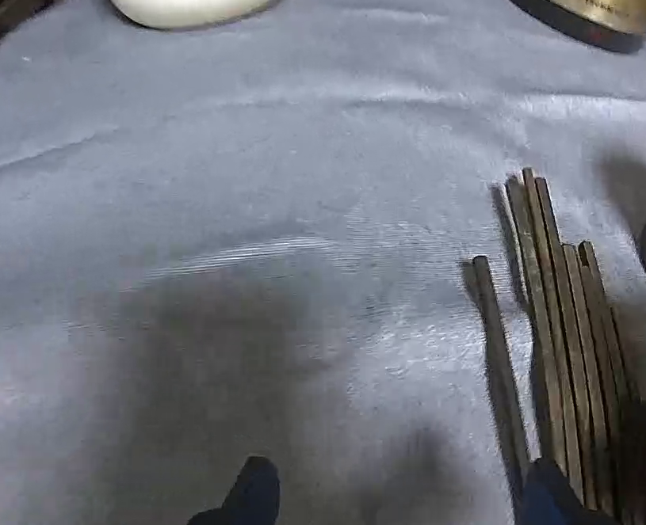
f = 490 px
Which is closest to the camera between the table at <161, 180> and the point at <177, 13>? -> the table at <161, 180>
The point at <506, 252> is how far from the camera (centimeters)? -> roughly 22 cm
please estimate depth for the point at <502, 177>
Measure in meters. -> roughly 0.25 m
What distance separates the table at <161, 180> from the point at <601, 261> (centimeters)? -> roughly 23 cm
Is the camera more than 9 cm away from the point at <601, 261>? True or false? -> true
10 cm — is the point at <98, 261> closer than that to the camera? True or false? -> false
